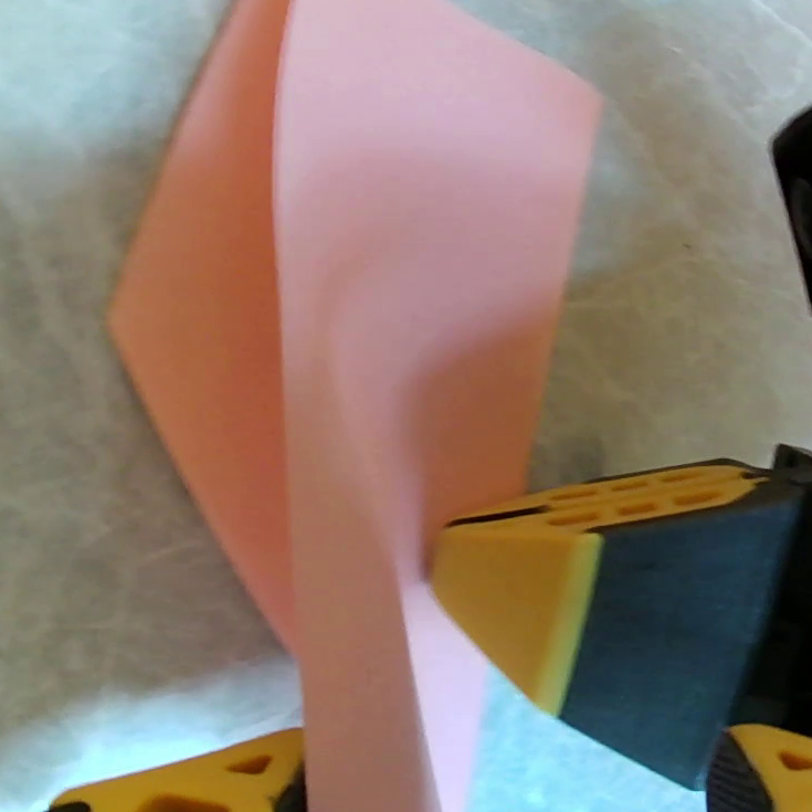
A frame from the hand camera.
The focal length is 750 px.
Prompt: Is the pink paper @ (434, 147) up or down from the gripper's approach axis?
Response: Up.

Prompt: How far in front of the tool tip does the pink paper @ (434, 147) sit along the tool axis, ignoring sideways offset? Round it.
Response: 0.10 m.

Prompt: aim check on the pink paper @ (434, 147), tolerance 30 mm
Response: No.

